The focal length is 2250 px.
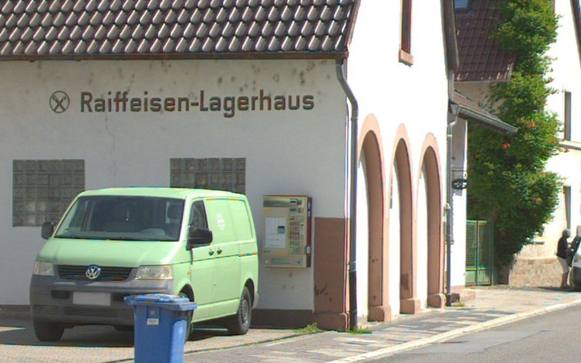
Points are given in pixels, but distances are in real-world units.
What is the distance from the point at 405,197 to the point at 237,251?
285 inches

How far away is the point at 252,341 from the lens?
2925cm

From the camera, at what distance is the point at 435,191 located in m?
39.6

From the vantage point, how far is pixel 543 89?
56.7 meters

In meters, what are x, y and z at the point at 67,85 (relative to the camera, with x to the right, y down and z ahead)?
(-3.36, -1.45, 34.18)

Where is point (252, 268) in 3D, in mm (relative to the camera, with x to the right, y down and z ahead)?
(-507, 1158, 29983)

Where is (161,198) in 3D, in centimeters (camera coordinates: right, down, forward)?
(-164, 22, 2856)

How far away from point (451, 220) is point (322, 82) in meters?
10.3

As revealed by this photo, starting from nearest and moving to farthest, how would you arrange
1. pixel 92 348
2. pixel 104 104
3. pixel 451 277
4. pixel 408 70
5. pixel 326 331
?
pixel 92 348 → pixel 326 331 → pixel 104 104 → pixel 408 70 → pixel 451 277

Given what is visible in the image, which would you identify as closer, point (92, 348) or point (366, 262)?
point (92, 348)

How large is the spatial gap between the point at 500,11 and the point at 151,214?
29320 mm

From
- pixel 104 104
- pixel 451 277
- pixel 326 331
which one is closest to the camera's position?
pixel 326 331

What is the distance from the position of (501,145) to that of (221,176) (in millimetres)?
24175

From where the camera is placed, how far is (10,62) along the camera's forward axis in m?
33.8

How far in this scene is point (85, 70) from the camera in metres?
34.1

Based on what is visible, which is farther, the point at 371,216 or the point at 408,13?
the point at 408,13

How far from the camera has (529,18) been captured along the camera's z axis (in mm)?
57928

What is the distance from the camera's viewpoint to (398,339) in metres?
31.1

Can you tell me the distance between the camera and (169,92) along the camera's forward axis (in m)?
33.6

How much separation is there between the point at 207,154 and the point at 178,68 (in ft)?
4.45

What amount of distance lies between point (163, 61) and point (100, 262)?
6736 mm

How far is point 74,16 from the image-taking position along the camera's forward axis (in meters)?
34.0

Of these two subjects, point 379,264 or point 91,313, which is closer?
point 91,313
